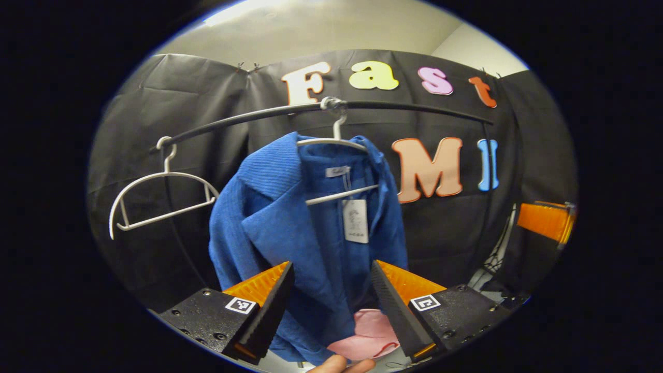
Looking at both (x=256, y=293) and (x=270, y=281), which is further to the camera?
(x=270, y=281)

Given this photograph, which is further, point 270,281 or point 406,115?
point 406,115

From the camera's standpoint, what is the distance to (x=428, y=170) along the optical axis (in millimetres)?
616

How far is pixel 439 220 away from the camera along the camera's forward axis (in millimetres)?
637

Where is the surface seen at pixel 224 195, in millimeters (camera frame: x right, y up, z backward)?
(-123, -8, -161)

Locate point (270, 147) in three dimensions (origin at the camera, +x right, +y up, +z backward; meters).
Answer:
(-0.075, 0.058, -0.189)

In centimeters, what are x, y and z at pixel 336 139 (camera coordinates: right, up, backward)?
(0.9, 9.1, -25.6)

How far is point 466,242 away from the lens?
58.7 centimetres

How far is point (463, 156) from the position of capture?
0.58 meters

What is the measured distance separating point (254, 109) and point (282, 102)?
0.17 metres

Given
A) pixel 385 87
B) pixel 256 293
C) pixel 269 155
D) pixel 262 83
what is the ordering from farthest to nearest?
pixel 262 83 → pixel 385 87 → pixel 269 155 → pixel 256 293

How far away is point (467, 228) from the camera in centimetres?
59.4

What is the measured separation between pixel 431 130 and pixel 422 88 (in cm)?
26.3

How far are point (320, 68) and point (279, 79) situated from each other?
239 mm

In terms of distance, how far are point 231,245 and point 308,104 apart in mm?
258

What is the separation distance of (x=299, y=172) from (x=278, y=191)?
0.106 ft

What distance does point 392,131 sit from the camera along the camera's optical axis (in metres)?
0.63

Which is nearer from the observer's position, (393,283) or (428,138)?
(393,283)

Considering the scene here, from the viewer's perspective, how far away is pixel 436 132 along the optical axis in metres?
0.59

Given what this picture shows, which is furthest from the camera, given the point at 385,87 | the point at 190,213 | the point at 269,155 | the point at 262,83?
the point at 262,83

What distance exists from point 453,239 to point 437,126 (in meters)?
0.62

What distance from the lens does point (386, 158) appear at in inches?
25.60

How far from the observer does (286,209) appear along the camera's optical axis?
0.17 meters
